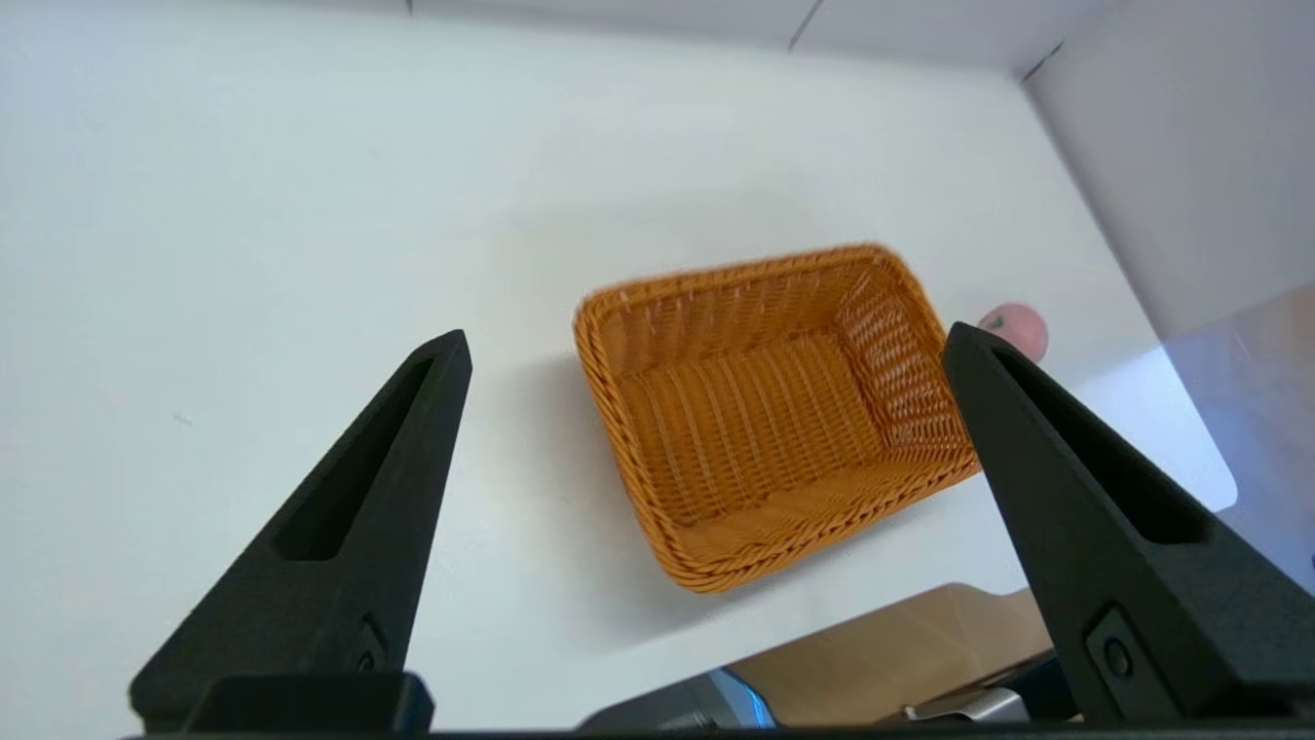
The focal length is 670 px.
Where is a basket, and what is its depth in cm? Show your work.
Position in the image: (720, 275)
Edge pixels: (733, 264), (832, 544)
Size in pixels = sqrt((832 - 733)**2 + (544 - 264)**2) = 297 px
Real size ~ 20.3 cm
Distance from the camera = focal length * real size / size in pixels = 670 * 20.3 / 297 = 45.8 cm
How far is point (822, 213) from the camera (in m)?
0.678
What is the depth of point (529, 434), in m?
0.470
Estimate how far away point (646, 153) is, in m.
0.619
